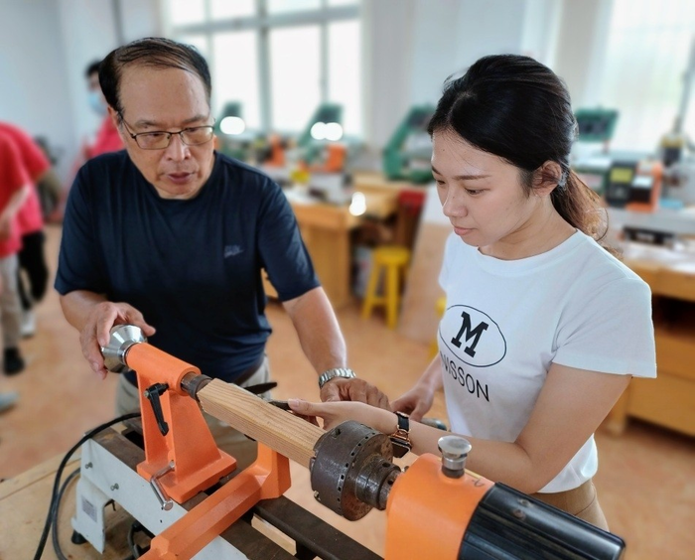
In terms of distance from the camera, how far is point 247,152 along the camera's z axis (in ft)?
15.8

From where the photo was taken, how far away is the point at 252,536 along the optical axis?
2.68ft

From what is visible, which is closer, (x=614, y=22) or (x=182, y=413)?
(x=182, y=413)

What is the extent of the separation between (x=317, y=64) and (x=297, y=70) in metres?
0.30

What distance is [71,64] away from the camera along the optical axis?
6.54 metres

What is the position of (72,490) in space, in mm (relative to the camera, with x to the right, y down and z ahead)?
(-588, 452, 1130)

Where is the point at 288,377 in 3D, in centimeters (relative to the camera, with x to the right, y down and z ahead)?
(-35, 58, 315)

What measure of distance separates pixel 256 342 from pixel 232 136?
391 centimetres

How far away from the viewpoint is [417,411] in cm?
125

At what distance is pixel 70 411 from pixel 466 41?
3.42m

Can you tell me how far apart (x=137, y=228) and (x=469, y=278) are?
0.84 m

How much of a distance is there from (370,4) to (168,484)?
4.00 meters

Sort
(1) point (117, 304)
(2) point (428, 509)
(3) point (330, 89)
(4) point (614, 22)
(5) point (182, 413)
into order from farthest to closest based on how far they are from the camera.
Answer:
(3) point (330, 89) > (4) point (614, 22) > (1) point (117, 304) > (5) point (182, 413) > (2) point (428, 509)

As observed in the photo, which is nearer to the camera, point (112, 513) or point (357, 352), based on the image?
point (112, 513)

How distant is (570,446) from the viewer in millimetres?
889

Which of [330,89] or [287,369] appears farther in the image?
[330,89]

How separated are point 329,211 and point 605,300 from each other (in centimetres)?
282

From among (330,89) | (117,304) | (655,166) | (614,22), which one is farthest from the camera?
(330,89)

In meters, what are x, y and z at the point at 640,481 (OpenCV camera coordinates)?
(1.31, 0.90, 2.36)

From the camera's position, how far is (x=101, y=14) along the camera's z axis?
20.6ft

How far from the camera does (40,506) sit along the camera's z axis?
1081 mm

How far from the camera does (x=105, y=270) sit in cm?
139

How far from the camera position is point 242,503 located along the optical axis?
84cm
